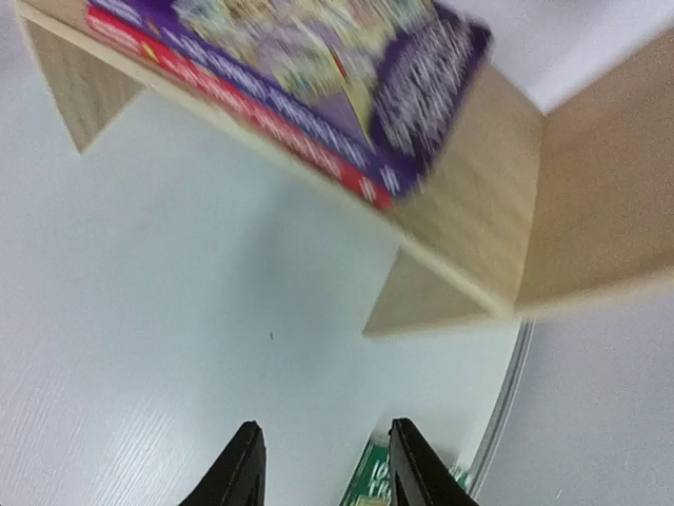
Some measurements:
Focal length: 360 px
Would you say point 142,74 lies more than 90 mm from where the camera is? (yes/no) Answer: yes
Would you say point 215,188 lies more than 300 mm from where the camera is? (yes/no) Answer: yes
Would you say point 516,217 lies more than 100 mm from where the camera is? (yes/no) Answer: yes
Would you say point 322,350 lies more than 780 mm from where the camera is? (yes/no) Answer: no
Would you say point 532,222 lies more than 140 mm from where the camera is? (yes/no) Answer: yes
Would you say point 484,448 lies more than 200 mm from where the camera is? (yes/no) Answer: yes
